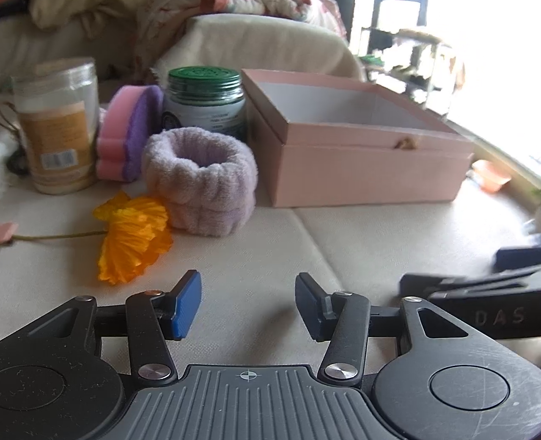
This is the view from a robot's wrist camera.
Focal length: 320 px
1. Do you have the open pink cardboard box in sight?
yes
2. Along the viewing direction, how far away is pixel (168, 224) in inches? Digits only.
8
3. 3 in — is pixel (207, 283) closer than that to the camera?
no
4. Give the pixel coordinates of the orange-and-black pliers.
no orange-and-black pliers in view
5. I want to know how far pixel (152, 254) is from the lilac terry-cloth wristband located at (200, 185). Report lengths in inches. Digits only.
2
